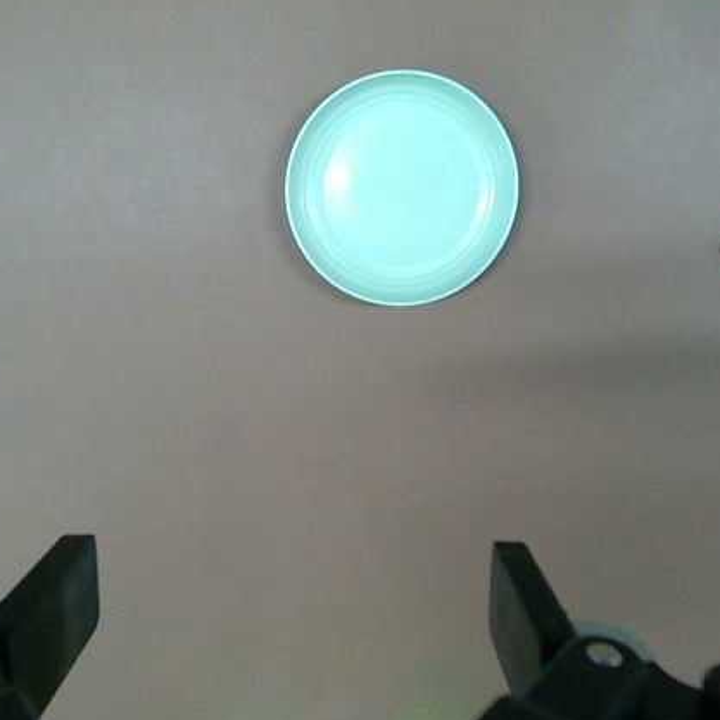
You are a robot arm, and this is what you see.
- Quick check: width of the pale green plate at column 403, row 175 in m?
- 0.199 metres
